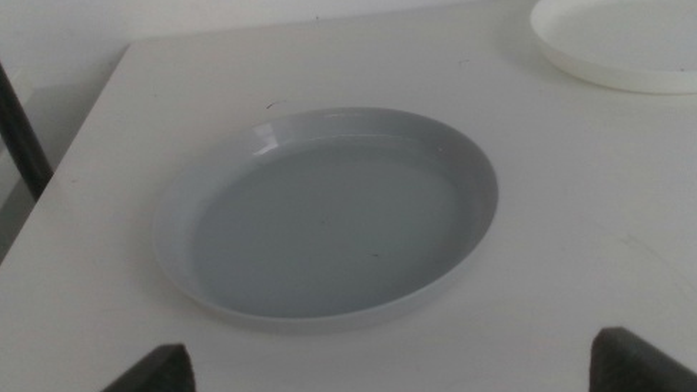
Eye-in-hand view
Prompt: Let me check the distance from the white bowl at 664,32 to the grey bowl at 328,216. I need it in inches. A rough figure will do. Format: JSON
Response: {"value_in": 13}

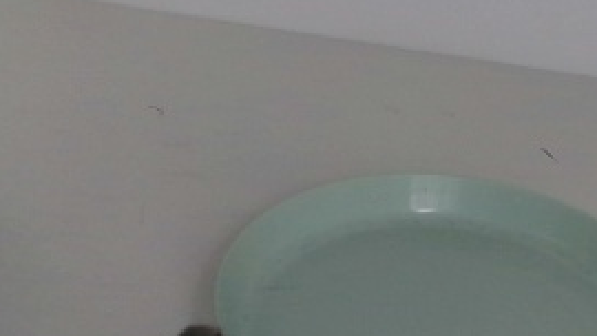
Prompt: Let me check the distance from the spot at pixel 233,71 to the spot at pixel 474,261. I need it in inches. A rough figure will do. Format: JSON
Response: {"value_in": 8}

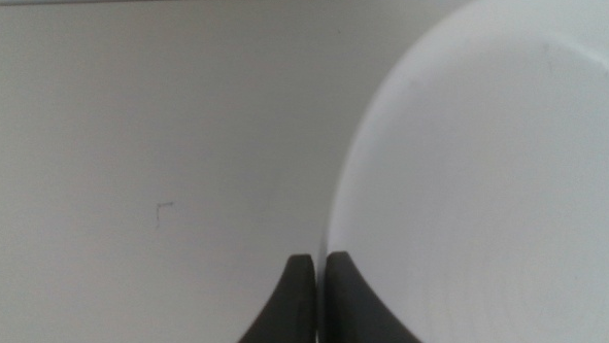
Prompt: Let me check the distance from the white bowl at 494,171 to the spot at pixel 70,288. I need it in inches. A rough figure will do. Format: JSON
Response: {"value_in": 8}

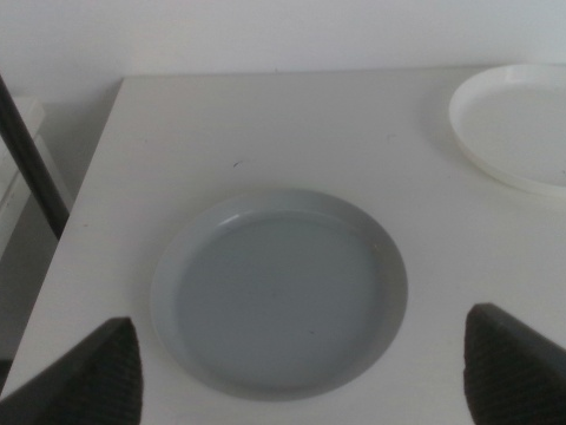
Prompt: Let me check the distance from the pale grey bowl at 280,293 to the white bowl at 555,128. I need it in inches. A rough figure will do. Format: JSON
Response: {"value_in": 13}

